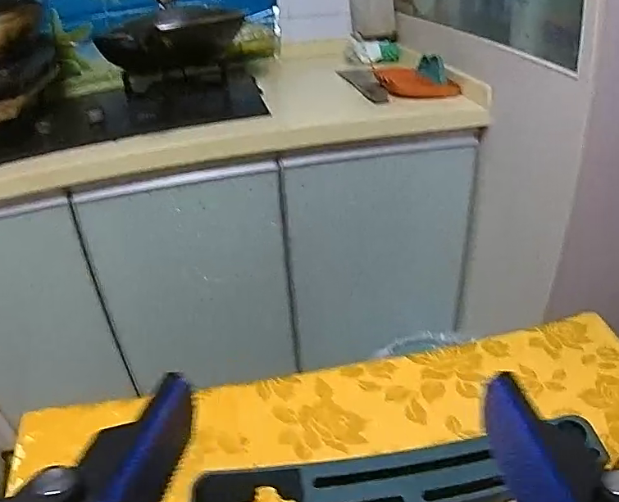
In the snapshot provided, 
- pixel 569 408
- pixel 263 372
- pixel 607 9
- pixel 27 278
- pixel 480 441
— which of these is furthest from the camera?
pixel 263 372

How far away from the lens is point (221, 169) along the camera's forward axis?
0.831 m

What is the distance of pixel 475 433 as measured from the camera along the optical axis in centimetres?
42.2

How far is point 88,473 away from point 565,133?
29.68 inches

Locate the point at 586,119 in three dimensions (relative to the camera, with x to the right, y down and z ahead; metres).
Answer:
(0.385, -0.185, 0.614)

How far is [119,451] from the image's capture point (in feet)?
0.294

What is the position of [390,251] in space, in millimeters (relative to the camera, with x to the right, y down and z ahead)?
(161, 0, 998)

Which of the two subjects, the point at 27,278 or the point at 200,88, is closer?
the point at 27,278

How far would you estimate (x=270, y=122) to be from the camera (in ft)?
2.764

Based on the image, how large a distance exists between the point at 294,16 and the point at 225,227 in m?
0.686

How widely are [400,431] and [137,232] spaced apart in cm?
60.0

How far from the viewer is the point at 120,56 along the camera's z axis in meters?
0.867

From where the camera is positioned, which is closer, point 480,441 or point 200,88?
point 480,441

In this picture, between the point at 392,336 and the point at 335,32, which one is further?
the point at 335,32

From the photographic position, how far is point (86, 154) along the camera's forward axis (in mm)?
790

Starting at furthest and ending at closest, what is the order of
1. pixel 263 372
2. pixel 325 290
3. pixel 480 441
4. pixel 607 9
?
pixel 263 372
pixel 325 290
pixel 607 9
pixel 480 441

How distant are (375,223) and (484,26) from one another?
43.4 centimetres

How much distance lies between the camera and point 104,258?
2.826 feet

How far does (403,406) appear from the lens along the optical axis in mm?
456

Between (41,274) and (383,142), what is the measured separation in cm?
66.9

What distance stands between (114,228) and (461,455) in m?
0.749

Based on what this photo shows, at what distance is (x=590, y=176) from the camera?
0.667 meters

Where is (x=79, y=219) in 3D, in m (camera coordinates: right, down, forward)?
(-0.399, -0.054, 0.811)
